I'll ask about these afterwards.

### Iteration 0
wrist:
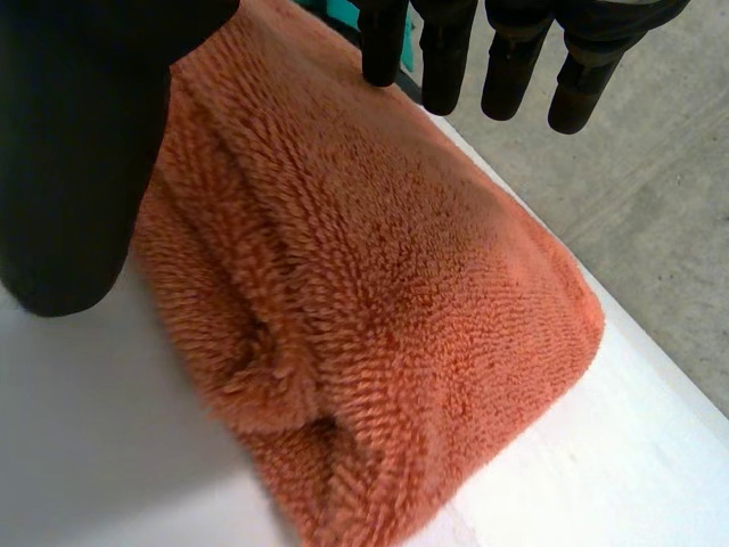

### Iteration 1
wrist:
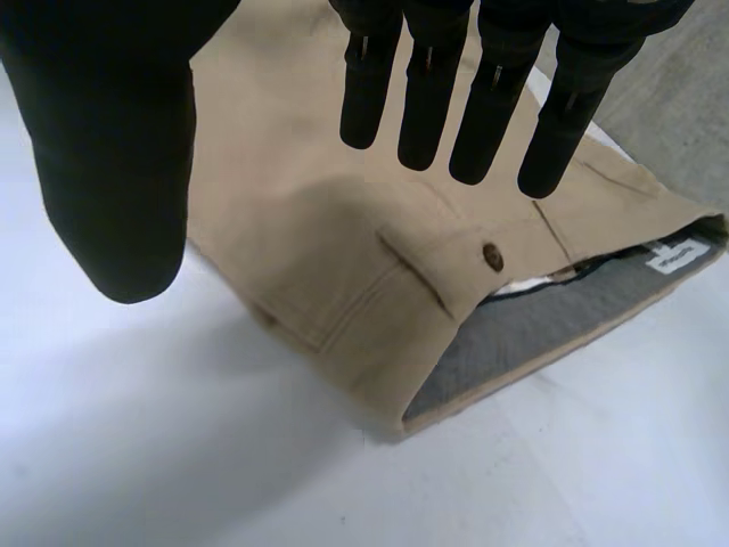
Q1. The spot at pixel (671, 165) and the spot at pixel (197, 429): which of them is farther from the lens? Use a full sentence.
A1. Comparing how far the spot at pixel (671, 165) and the spot at pixel (197, 429) are from the camera, the farther is the spot at pixel (671, 165).

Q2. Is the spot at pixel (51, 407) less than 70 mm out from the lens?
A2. No.

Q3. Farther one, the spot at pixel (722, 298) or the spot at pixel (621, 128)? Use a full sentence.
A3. Measured from the camera, the farther of the spot at pixel (722, 298) and the spot at pixel (621, 128) is the spot at pixel (621, 128).

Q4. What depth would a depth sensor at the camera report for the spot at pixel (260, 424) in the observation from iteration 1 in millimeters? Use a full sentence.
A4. The estimated depth of the spot at pixel (260, 424) in the observation from iteration 1 from the camera is 175 mm.

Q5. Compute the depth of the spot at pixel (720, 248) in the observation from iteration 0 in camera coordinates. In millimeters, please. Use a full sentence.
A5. The scene depth at the spot at pixel (720, 248) in the observation from iteration 0 is 516 mm.

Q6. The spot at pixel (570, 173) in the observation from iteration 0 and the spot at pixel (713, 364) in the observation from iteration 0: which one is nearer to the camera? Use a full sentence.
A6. Measured from the camera, the closer of the spot at pixel (570, 173) in the observation from iteration 0 and the spot at pixel (713, 364) in the observation from iteration 0 is the spot at pixel (713, 364) in the observation from iteration 0.

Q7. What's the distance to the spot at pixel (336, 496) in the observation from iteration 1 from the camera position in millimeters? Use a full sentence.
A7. The estimated depth of the spot at pixel (336, 496) in the observation from iteration 1 from the camera is 165 mm.

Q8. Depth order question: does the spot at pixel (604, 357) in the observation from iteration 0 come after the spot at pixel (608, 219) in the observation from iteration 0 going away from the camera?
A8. No.

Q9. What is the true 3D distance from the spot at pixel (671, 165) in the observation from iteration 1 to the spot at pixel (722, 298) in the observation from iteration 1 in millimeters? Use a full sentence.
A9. The spot at pixel (671, 165) in the observation from iteration 1 and the spot at pixel (722, 298) in the observation from iteration 1 are 229 mm apart.

